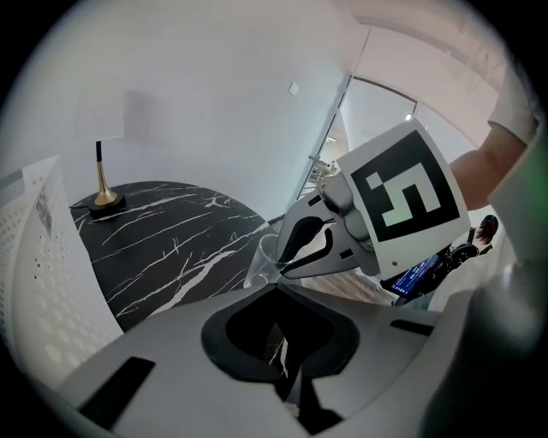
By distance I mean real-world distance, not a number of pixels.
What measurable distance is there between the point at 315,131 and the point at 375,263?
1480 millimetres

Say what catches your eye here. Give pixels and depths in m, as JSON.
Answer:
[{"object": "cup", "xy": [267, 257], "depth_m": 0.169}]

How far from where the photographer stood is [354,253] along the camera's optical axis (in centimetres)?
10.3

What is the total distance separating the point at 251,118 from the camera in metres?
0.629

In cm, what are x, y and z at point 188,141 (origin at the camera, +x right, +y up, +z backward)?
(-38.9, 35.5, -47.2)

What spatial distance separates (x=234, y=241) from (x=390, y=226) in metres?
0.344

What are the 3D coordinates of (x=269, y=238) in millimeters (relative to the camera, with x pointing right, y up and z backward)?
(-7, -28, -186)

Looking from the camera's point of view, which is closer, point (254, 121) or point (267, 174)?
point (254, 121)

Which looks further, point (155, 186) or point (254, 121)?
point (254, 121)

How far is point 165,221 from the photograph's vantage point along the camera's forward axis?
303 millimetres

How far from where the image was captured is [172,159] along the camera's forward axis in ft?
1.512

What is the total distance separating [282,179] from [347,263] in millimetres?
1198

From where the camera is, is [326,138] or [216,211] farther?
[326,138]

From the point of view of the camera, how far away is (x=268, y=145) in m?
0.857

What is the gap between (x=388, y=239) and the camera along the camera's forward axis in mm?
62

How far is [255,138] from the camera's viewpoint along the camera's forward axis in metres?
0.740

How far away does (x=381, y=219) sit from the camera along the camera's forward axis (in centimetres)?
6.4

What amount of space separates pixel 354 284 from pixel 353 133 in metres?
2.885
